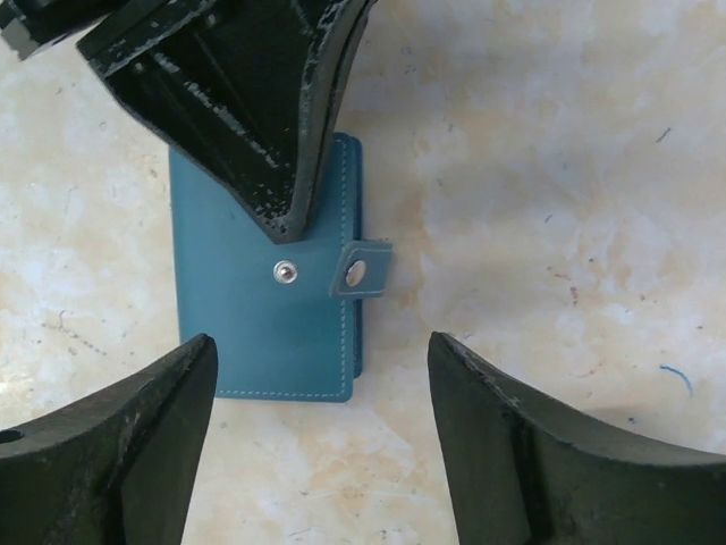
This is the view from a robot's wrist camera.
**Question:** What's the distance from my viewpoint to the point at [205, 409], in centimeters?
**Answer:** It's roughly 13.1 cm from the lens.

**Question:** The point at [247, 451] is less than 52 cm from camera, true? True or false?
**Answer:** true

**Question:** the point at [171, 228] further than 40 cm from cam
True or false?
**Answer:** false

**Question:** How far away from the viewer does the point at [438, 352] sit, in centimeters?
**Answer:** Around 14.1 cm.

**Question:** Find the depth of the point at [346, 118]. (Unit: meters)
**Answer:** Roughly 0.200 m.

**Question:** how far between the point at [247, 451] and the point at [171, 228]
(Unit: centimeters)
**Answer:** It's about 10.9 cm.

